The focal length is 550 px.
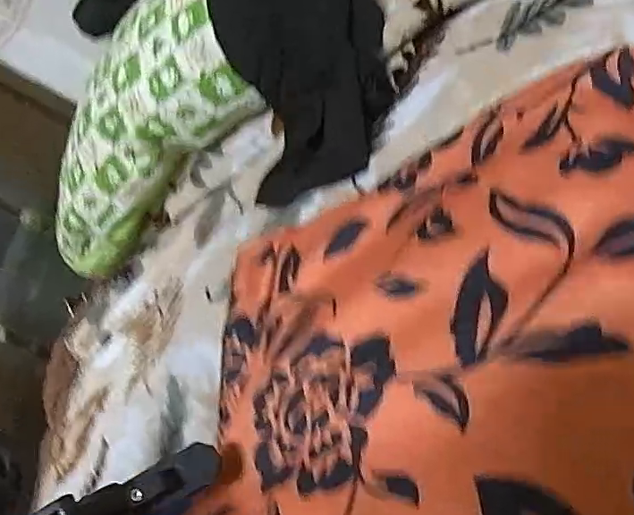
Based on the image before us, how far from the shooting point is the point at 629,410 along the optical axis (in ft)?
0.38

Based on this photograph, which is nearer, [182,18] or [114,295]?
[182,18]

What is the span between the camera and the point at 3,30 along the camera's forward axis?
3.488 feet

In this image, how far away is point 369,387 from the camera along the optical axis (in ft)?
0.62

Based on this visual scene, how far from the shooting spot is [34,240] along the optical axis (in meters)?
1.11

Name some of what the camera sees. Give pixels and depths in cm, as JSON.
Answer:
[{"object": "orange cloth", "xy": [474, 409], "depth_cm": 15.1}]

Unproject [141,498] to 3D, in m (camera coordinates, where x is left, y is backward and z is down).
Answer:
(0.077, -0.208, 0.096)

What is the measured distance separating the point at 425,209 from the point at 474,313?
5.8cm

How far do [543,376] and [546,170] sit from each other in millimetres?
75

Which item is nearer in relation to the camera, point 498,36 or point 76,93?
point 498,36

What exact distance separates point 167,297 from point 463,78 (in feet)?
1.20

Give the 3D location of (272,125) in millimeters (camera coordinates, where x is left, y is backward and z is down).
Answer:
(44, -518, -128)

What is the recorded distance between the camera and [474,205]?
19.1cm

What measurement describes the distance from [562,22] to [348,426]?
288 millimetres

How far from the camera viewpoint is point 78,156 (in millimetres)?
605

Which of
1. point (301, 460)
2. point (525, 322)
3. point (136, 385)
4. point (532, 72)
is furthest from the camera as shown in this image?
point (136, 385)

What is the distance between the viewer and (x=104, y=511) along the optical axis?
0.624ft

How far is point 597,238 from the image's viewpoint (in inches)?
5.80
